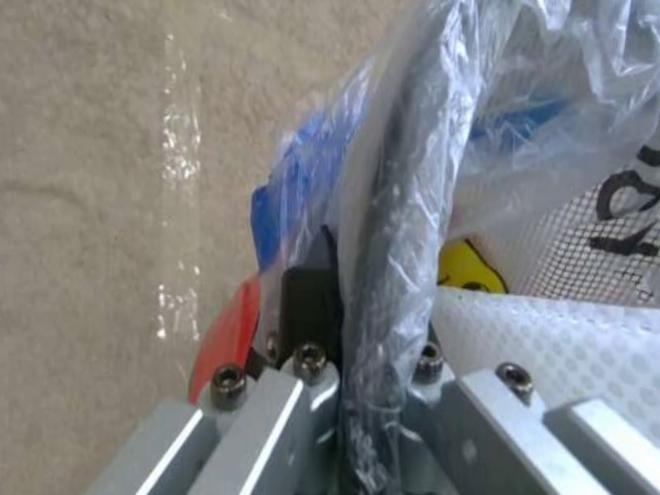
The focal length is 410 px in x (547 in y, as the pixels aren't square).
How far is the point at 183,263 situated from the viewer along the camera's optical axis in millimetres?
434

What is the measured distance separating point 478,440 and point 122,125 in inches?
17.25

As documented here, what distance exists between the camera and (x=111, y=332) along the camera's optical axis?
14.78 inches

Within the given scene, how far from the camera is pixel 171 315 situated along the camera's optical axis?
1.360 feet

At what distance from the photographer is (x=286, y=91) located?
0.581m

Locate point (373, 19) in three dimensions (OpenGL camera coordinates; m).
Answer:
(0.077, 0.311, -0.753)

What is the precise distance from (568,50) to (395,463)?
98 mm

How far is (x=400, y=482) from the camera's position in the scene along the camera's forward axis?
0.099m

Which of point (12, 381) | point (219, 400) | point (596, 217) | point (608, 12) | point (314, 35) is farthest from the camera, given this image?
point (314, 35)

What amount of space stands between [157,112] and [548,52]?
423mm

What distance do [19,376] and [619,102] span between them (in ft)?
1.362

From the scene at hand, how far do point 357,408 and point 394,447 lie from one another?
11 millimetres

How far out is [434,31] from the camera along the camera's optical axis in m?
0.100

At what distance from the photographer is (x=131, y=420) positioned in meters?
0.370

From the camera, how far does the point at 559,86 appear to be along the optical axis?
0.125 metres

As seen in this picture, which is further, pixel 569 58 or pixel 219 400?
pixel 569 58

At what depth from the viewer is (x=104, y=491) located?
6.6 centimetres

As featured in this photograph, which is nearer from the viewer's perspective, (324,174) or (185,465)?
(185,465)

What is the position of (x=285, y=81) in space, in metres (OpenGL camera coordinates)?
(-0.065, 0.178, -0.585)

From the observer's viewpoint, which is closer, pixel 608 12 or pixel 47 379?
pixel 608 12

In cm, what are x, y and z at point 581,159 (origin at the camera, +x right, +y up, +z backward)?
(8.3, 2.2, -14.0)

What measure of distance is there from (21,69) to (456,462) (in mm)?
453

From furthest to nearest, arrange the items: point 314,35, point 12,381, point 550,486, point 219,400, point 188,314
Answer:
point 314,35
point 188,314
point 12,381
point 219,400
point 550,486
